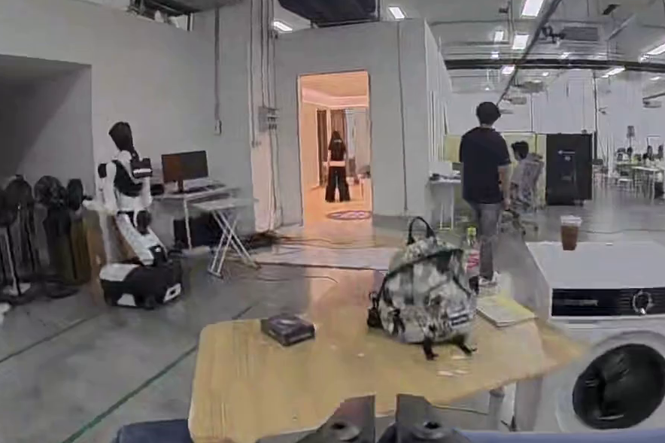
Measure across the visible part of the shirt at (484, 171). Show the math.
Real span ≈ 68.2 cm
Edges: (484, 126), (484, 203)
Apparent span = 203 − 126 = 77 px
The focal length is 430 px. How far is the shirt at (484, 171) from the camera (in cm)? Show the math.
Depth = focal length × real span / apparent span = 430 × 68.2 / 77 = 380.9 cm
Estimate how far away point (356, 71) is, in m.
6.155
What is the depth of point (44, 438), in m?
1.507
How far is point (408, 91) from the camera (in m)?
6.077
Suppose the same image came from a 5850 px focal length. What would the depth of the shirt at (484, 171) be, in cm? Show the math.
Depth = focal length × real span / apparent span = 5850 × 68.2 / 77 = 5181.4 cm
